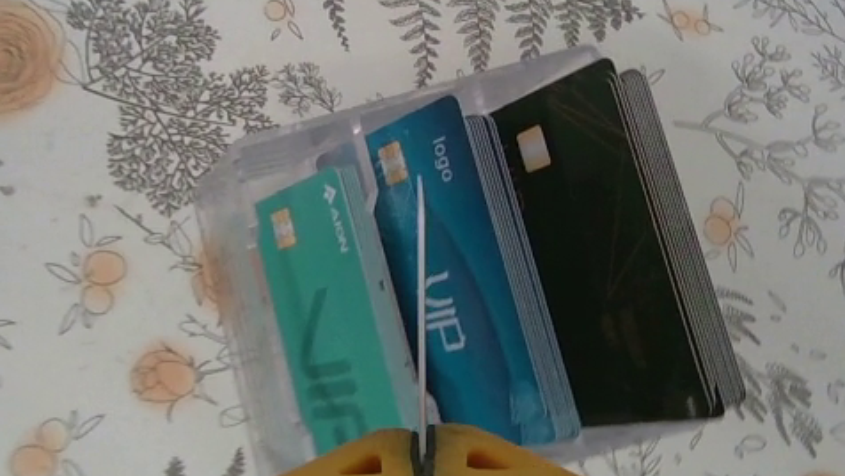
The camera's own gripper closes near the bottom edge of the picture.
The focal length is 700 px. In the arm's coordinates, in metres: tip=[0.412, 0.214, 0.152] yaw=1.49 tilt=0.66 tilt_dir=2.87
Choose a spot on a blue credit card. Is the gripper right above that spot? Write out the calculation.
Blue credit card: pixel (480, 366)
Spot straight below the gripper: (375, 406)
Error right in the image ≈ 0.026 m
Error up in the image ≈ 0.009 m
Image right, in the arm's axes = (cos(yaw), sin(yaw)) = (cos(1.49), sin(1.49)) = (0.081, 0.997)
Image up, in the arm's axes = (-sin(yaw), cos(yaw)) = (-0.997, 0.081)
Move = error right × image right + error up × image up = 0.026 × (0.081, 0.997) + 0.009 × (-0.997, 0.081) = (-0.007, 0.027) m
Goal = tip + move = (0.412, 0.214) + (-0.007, 0.027) = (0.405, 0.241) m
Distance to move = √((-0.007)² + 0.027²) = 0.028 m
Lined up (within 0.02 m)? 0.028 ≥ 0.02, so no
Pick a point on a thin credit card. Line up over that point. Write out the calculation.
Thin credit card: pixel (338, 354)
Spot straight below the gripper: (375, 406)
Error right in the image ≈ -0.010 m
Error up in the image ≈ 0.013 m
Image right, in the arm's axes = (cos(yaw), sin(yaw)) = (cos(1.49), sin(1.49)) = (0.081, 0.997)
Image up, in the arm's axes = (-sin(yaw), cos(yaw)) = (-0.997, 0.081)
Move = error right × image right + error up × image up = -0.010 × (0.081, 0.997) + 0.013 × (-0.997, 0.081) = (-0.014, -0.009) m
Goal = tip + move = (0.412, 0.214) + (-0.014, -0.009) = (0.398, 0.205) m
Distance to move = √((-0.014)² + (-0.009)²) = 0.017 m
Lined up before moving (within 0.02 m)? 0.017 < 0.02, so yes
